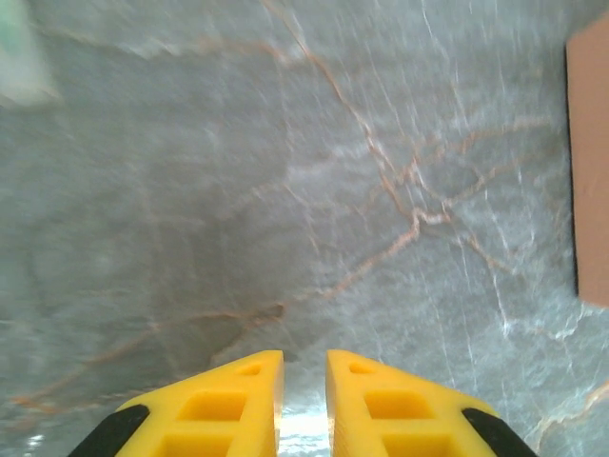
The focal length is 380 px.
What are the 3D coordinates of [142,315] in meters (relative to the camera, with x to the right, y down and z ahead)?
(-0.044, 0.024, 0.104)

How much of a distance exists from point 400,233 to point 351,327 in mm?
35

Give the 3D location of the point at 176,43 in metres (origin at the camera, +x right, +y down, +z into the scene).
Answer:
(-0.036, -0.054, 0.107)

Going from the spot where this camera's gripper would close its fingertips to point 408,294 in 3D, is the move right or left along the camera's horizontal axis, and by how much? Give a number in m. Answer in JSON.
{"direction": "right", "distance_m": 0.035}

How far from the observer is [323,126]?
11.8 centimetres

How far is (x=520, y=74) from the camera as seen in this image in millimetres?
139

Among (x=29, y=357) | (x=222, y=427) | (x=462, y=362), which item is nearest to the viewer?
(x=222, y=427)

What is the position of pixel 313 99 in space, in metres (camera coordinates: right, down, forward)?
(0.004, -0.041, 0.118)

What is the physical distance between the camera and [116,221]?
10.2 centimetres

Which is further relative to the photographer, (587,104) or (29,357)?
(587,104)

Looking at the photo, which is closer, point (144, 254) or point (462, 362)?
point (144, 254)

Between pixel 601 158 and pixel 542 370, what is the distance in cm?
8.0

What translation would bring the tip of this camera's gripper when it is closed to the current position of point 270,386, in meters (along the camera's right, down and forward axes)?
(-0.007, -0.005, -0.022)

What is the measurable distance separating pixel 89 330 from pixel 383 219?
0.303 feet

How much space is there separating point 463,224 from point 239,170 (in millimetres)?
80

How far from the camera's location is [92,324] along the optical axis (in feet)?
0.330

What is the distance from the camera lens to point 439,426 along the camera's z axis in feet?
0.191

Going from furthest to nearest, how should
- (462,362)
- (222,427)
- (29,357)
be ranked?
(462,362) > (29,357) > (222,427)

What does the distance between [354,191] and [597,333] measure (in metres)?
0.116

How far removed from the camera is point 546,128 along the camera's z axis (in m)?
0.142

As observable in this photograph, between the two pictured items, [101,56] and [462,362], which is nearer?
[101,56]

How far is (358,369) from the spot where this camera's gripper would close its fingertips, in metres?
0.018

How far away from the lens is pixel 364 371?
3.12 inches

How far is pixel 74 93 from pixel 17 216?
0.117 feet

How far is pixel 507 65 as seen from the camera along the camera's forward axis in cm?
13.8

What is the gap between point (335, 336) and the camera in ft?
0.388

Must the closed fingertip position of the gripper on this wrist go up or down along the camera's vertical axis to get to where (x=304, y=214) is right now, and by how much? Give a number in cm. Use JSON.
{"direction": "up", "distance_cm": 3.9}
